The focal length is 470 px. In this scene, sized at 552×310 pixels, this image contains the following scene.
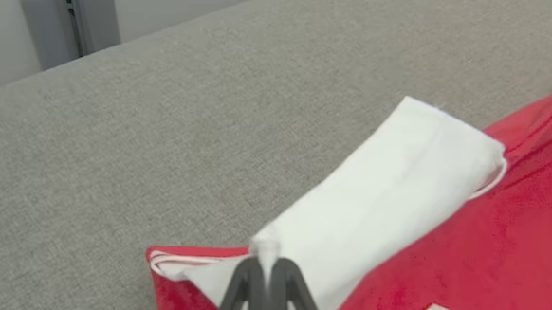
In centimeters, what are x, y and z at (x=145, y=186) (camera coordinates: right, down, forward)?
(-7.1, 1.7, 25.5)

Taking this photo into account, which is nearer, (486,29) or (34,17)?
(486,29)

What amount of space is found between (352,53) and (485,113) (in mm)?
103

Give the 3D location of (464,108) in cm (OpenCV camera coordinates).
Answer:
(13.0, -3.1, 32.9)

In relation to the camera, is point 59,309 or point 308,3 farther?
point 308,3

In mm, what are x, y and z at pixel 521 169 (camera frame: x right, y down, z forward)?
(150, 9, 284)

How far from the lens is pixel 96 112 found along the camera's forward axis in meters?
0.292

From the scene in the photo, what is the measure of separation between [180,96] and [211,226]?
0.102 meters

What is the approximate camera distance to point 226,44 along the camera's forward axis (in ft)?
1.146

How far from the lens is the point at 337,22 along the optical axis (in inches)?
15.07

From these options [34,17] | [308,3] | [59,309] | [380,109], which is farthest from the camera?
[34,17]

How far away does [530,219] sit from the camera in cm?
27.2

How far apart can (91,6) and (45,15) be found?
55 millimetres

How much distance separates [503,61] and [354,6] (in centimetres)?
12.5

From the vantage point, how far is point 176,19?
709mm

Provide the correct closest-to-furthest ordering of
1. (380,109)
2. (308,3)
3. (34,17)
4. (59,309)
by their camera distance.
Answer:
(59,309), (380,109), (308,3), (34,17)

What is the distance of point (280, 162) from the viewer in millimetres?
276

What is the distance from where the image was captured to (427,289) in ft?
0.759

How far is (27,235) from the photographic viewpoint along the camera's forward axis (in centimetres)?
22.8

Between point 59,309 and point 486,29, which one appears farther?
point 486,29

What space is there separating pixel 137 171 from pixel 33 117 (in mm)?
78

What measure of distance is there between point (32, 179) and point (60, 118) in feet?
0.160

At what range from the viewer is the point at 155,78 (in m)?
0.318
